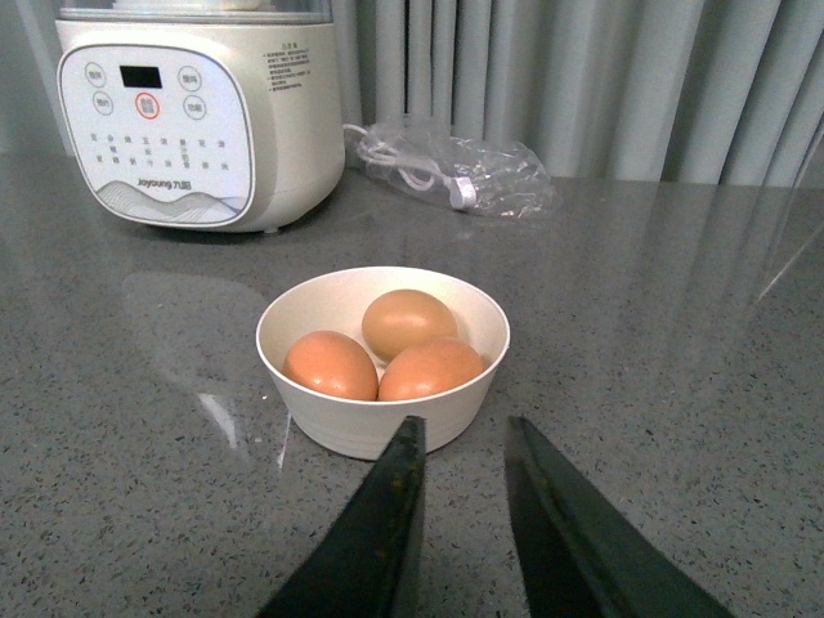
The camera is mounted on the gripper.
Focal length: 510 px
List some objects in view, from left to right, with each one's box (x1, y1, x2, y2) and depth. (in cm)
1. white rice cooker: [57, 0, 345, 232]; 36.7 cm
2. white bowl: [256, 267, 510, 461]; 28.9 cm
3. brown egg: [282, 331, 379, 400]; 22.7 cm
4. white curtain: [332, 0, 824, 187]; 59.2 cm
5. white power cord: [342, 124, 476, 210]; 54.9 cm
6. clear plastic bag: [346, 116, 559, 219]; 55.0 cm
7. brown egg: [362, 290, 457, 362]; 26.4 cm
8. brown egg: [379, 337, 484, 402]; 22.4 cm

